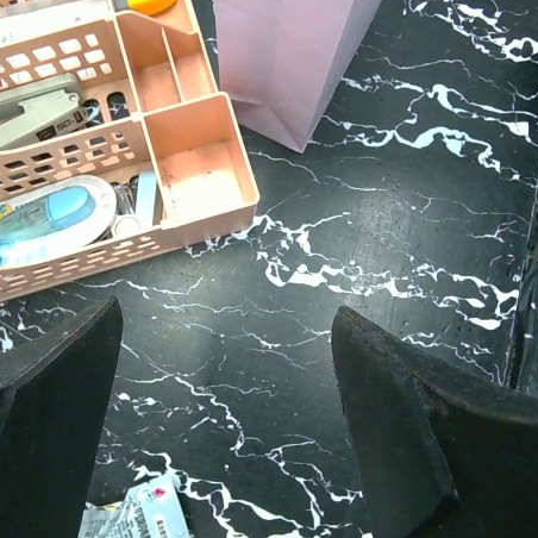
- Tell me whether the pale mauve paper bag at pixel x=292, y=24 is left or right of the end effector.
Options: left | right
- right
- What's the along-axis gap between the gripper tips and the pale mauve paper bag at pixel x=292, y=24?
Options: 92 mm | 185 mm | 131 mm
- 185 mm
